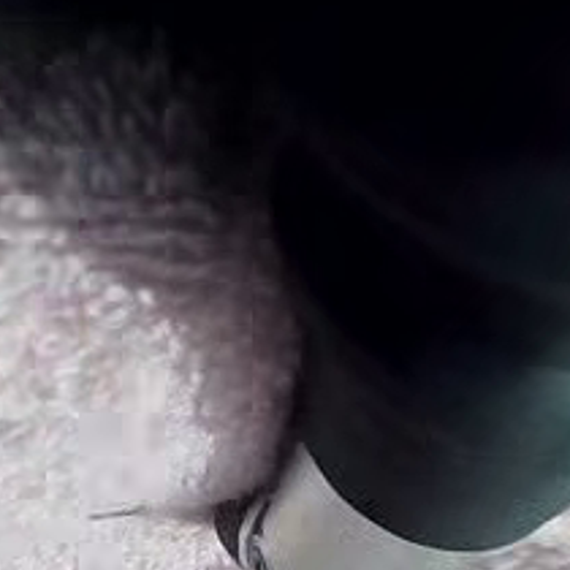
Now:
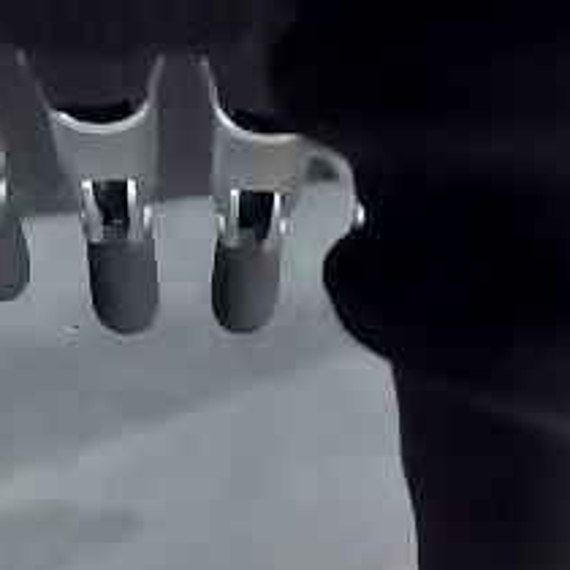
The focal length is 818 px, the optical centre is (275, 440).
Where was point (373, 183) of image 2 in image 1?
on the gripper
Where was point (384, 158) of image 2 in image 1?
on the gripper
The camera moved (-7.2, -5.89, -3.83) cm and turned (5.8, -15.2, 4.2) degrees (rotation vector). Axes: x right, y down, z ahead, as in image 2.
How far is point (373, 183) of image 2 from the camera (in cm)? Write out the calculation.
In image 1: it moves with the camera, so can't triangulate
Depth ≈ 6.3 cm
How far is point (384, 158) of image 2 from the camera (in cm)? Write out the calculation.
In image 1: it moves with the camera, so can't triangulate
Depth ≈ 6.0 cm
